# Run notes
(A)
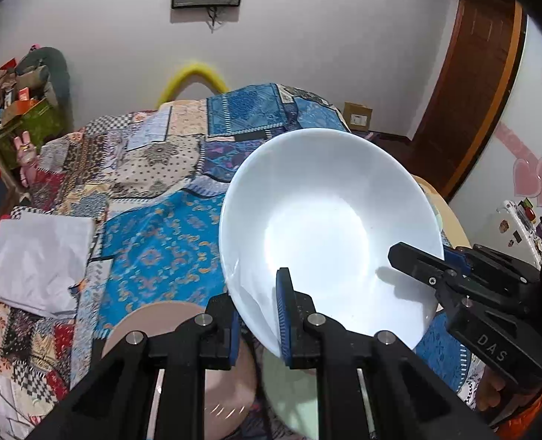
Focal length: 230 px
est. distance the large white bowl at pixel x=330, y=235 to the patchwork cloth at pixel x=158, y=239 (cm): 27
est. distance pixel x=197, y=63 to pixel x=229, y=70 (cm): 22
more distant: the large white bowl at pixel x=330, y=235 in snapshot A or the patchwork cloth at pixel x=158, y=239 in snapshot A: patchwork cloth
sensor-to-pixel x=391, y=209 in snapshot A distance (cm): 16
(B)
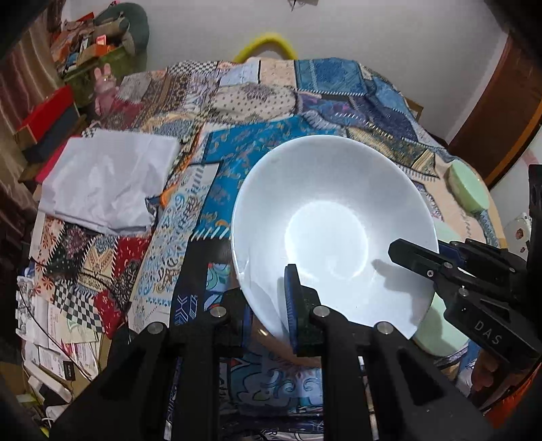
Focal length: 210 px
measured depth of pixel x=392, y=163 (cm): 14
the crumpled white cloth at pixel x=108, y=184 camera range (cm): 40
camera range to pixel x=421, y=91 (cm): 128
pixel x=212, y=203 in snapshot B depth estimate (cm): 24
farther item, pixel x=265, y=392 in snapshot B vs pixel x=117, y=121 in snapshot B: pixel x=117, y=121 in snapshot B
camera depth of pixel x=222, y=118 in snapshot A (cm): 70
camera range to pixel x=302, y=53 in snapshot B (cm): 113
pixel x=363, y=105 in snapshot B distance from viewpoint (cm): 55
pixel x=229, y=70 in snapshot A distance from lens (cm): 125
